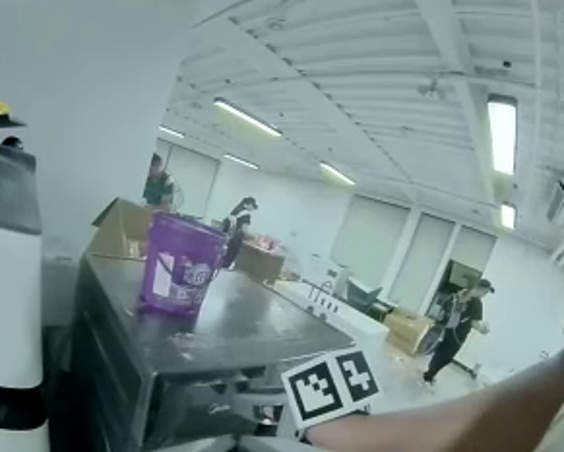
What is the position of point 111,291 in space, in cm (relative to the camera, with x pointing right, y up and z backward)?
(-34.2, -12.3, -51.2)

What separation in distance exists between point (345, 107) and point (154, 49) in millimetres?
2549

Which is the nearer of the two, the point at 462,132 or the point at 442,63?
the point at 442,63

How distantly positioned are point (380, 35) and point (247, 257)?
2.99 m

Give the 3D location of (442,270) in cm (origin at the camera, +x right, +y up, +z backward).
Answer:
(275.3, -66.2, -475.2)

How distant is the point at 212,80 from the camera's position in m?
4.02

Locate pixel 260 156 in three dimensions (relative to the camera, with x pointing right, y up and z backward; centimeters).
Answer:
(-37.0, 128.0, -539.1)

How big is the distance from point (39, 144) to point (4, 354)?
52.45 inches

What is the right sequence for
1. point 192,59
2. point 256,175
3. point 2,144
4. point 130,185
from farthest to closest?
point 256,175 > point 192,59 > point 130,185 > point 2,144

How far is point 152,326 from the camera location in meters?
0.44

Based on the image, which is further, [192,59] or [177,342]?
[192,59]

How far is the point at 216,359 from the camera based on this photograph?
414mm

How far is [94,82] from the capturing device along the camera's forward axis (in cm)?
132.8

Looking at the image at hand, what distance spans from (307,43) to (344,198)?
2943 millimetres

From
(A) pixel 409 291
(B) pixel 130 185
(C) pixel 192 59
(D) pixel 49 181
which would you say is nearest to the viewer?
(D) pixel 49 181

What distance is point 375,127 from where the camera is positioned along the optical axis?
3.76 m

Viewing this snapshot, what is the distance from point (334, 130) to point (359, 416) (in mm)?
4421

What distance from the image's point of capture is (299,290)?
145.58 inches

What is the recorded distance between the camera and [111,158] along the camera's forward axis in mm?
1497

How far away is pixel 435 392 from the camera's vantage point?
3085 mm

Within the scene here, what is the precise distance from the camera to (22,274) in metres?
0.32

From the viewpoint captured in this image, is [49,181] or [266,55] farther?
[266,55]

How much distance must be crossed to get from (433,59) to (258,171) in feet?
12.95
